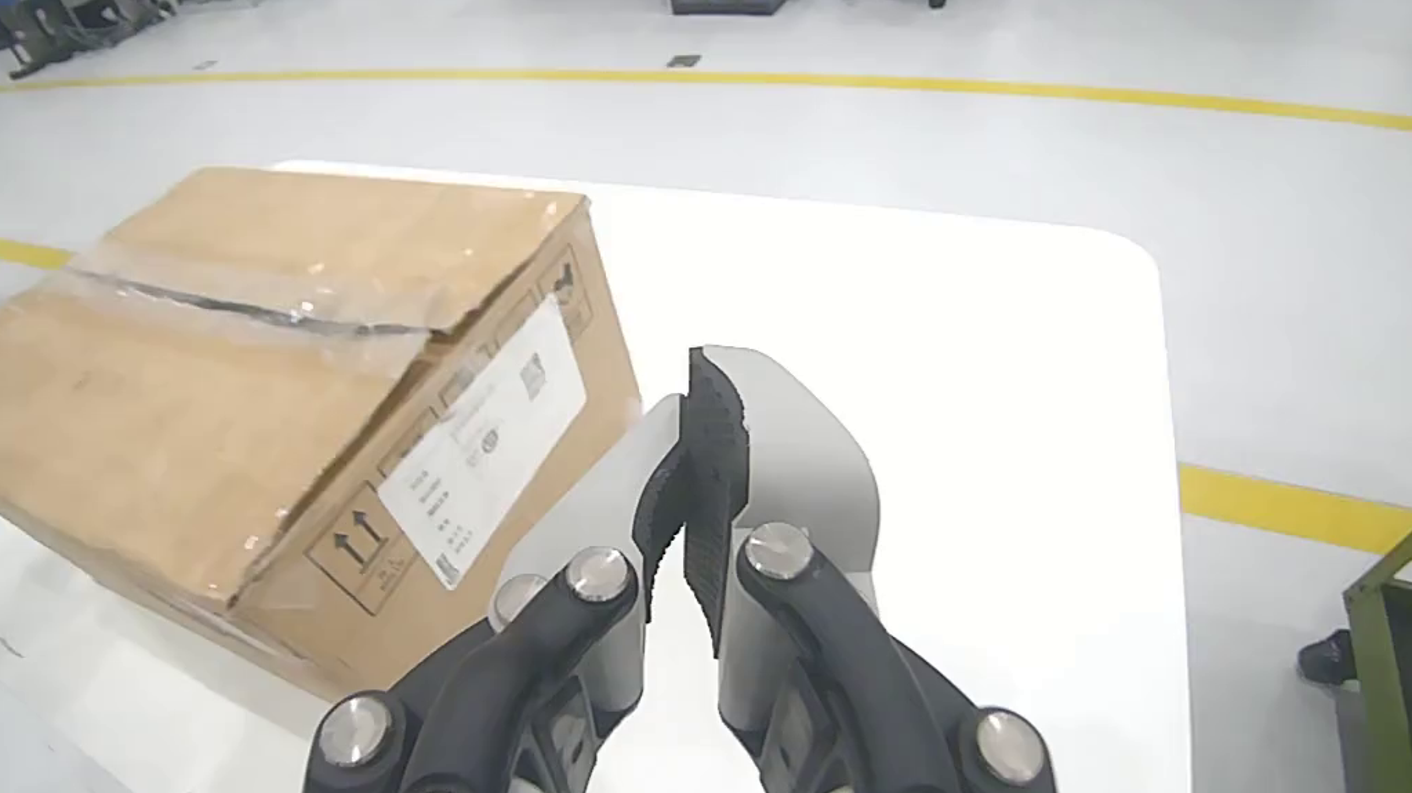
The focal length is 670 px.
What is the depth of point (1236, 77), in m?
1.892
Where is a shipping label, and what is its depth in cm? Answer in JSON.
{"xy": [485, 443], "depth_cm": 30.1}
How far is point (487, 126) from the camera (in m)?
2.272
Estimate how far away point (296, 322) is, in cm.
28.7
